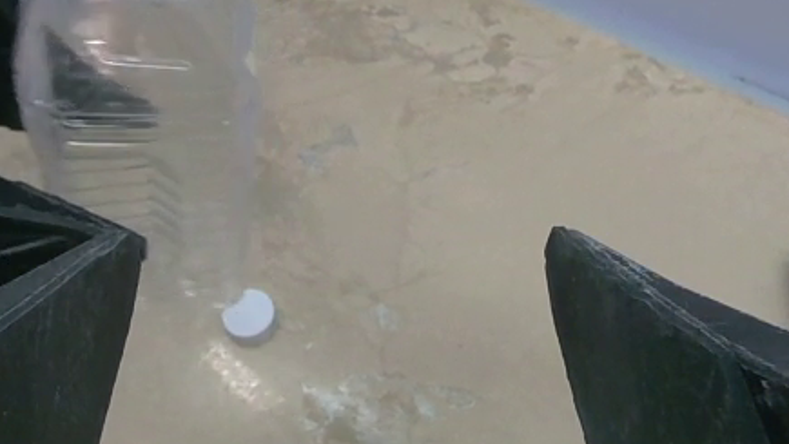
From the wrist camera view, how far is the bottle from the fingertips?
=> approx. 0.109 metres
